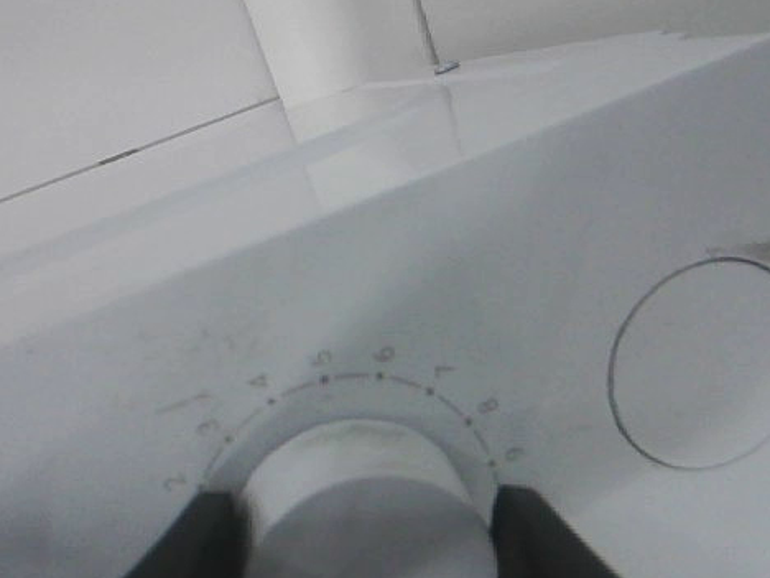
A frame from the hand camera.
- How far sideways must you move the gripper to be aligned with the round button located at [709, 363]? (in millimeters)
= 57 to the right
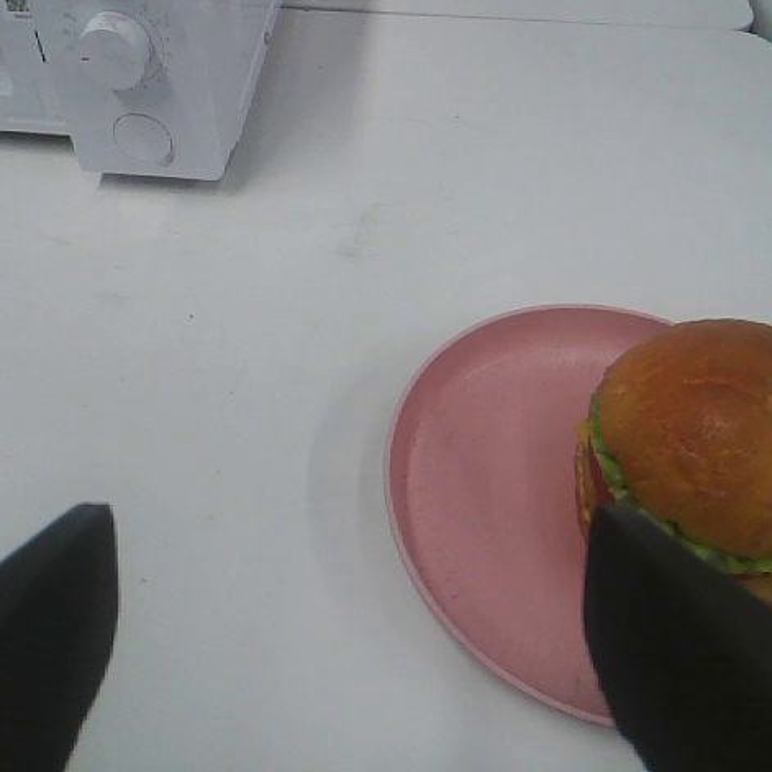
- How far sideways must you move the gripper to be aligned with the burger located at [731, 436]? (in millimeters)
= 133 to the right
